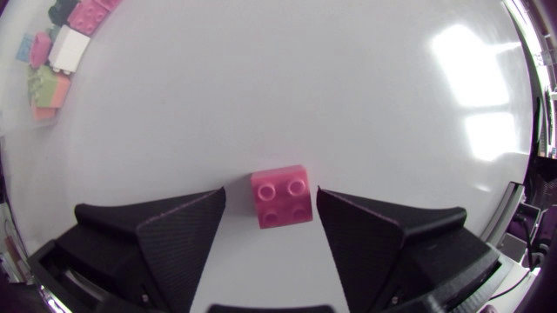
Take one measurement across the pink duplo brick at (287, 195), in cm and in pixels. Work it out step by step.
Physical span ~ 3.0 cm
Edge pixels: (255, 201), (309, 192)
Span in pixels = sqrt((309 - 255)**2 + (201 - 192)**2) = 55 px
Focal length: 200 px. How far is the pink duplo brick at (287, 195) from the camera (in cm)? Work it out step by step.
Depth = focal length * physical span / span in pixels = 200 * 3.0 / 55 = 10.9 cm
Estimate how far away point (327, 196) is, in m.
0.090
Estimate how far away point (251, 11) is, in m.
0.117
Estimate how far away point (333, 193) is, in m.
0.088
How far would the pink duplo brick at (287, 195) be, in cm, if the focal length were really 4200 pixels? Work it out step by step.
Depth = focal length * physical span / span in pixels = 4200 * 3.0 / 55 = 229.1 cm
